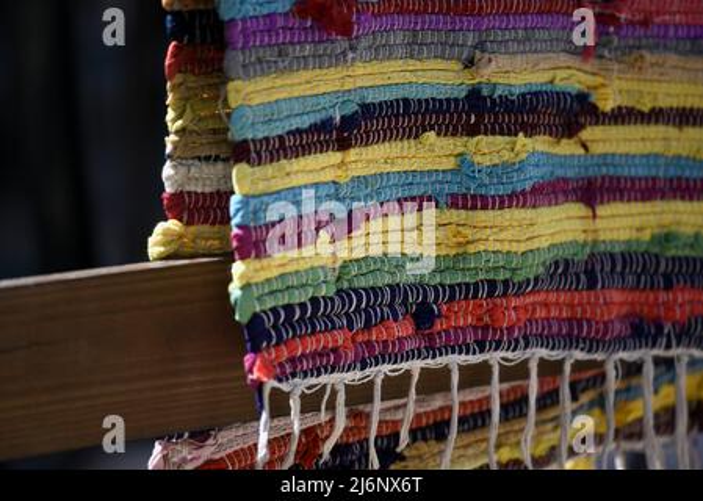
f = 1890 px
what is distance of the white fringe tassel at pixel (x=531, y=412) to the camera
From the lens, the white fringe tassel at pixel (x=531, y=412) is about 4.4 feet away.

